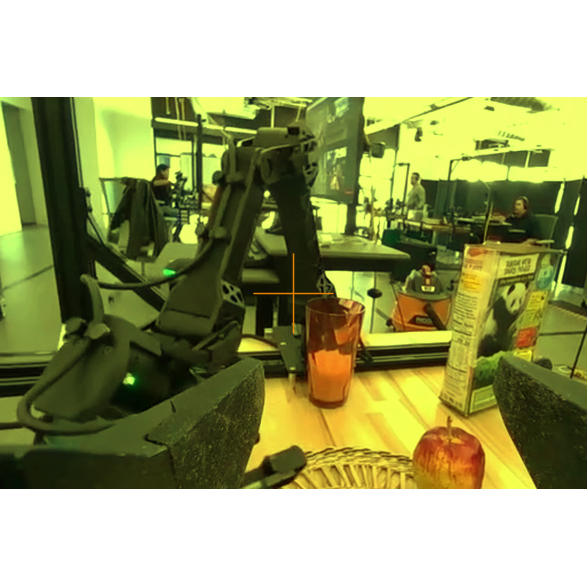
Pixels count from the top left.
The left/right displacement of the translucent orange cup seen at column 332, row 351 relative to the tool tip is 4cm to the left.
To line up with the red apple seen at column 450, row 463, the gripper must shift right.
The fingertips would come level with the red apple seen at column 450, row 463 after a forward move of 19cm.
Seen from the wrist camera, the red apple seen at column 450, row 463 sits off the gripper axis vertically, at 22cm down.
